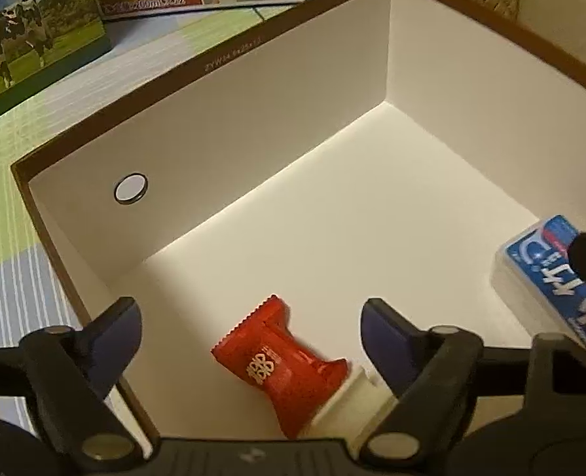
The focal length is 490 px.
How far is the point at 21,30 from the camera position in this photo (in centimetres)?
33.9

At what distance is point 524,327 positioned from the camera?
0.844 feet

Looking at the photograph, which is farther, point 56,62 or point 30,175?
point 56,62

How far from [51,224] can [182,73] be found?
0.095 m

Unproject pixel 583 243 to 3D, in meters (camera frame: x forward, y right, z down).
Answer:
(0.153, 0.104, 0.004)

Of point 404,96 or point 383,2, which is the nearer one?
point 383,2

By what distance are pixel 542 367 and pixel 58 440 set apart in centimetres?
8.3

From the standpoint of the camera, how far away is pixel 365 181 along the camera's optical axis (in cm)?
31.8

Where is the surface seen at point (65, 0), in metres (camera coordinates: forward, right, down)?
(0.350, -0.192, -0.200)

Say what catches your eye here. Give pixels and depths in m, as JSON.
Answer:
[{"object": "floss box", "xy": [560, 279], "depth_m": 0.230}, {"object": "red candy packet", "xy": [278, 363], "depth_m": 0.233}]

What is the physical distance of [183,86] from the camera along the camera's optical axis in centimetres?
22.3

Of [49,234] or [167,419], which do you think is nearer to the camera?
[49,234]

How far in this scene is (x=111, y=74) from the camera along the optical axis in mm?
397

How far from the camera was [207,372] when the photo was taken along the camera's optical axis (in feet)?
0.841

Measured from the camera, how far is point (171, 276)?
28.8 centimetres

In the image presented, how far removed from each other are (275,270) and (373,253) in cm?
5.9

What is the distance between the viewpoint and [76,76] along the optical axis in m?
0.400

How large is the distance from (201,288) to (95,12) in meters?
0.276
